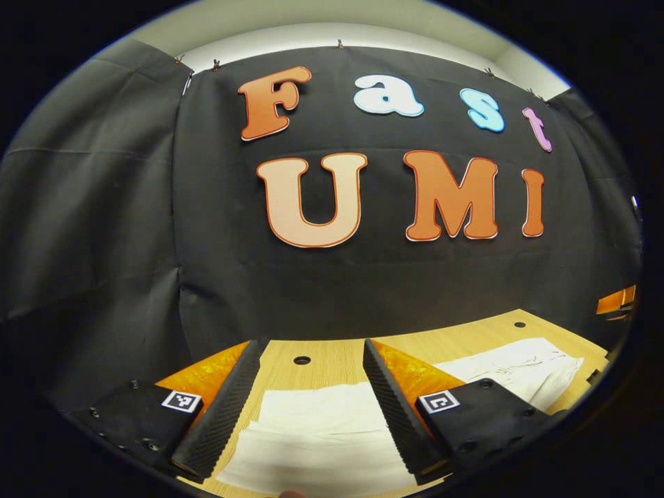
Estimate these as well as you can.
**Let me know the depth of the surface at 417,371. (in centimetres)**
9.6 cm from the camera.

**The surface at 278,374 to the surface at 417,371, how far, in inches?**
The distance is about 23.3 in.

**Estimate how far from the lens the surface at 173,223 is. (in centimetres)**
I'd say 55.2 cm.

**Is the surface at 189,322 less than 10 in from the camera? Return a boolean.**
False

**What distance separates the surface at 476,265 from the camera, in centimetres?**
It's roughly 67.3 cm from the lens.

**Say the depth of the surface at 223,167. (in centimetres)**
I'd estimate 60.2 cm.

